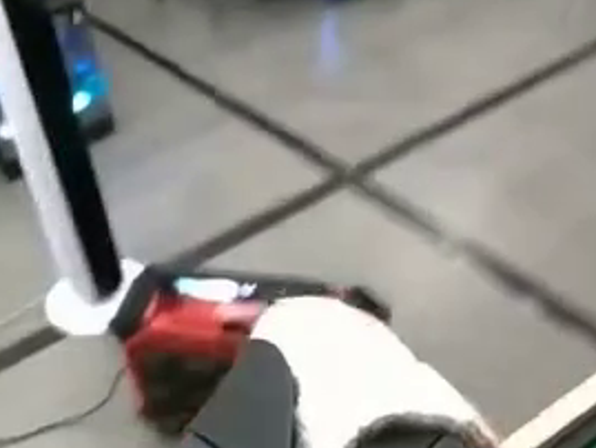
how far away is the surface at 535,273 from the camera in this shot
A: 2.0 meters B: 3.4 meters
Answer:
A
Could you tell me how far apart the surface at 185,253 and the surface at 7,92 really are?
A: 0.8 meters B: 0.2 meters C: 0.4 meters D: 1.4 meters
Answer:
A
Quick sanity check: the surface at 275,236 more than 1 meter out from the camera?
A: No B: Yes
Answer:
B
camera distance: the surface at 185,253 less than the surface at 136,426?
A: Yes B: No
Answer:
B
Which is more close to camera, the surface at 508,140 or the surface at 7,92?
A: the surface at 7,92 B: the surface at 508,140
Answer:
A
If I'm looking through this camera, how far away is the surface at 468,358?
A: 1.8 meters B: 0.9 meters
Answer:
A
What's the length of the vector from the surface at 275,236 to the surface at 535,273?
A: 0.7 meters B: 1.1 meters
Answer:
A
